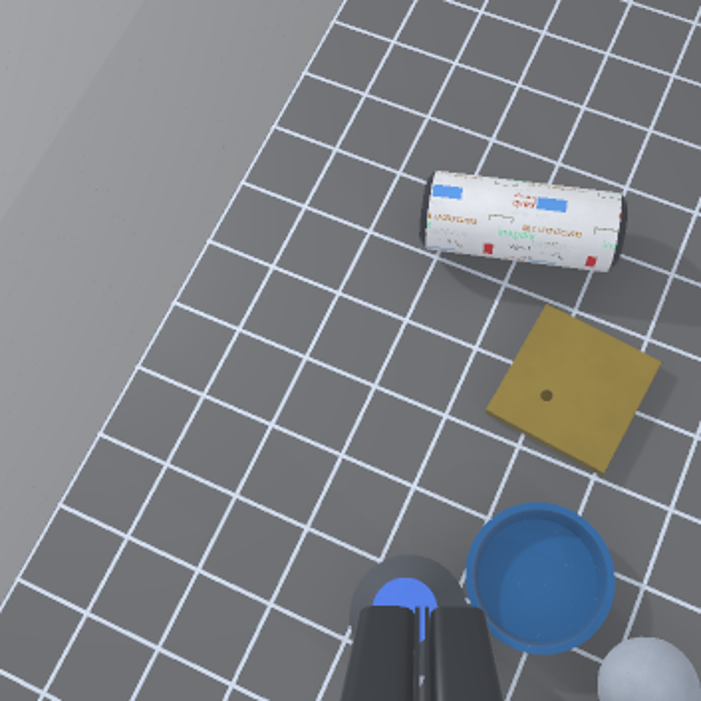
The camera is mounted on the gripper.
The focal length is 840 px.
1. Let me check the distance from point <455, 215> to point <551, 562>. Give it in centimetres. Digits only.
23
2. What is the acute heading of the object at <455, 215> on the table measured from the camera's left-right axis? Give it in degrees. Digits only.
11
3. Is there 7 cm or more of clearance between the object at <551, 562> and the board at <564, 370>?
no
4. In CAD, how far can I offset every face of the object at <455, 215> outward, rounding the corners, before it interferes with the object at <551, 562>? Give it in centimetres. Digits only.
16
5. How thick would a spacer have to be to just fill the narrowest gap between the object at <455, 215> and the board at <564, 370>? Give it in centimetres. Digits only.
3
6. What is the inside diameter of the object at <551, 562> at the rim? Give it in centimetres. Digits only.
8
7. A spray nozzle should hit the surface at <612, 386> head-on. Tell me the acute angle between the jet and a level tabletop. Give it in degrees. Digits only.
90
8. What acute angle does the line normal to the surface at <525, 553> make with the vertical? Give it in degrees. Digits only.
0
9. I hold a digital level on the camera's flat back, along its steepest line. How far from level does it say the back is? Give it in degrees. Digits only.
21
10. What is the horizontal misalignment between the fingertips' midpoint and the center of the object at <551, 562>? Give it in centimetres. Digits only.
8
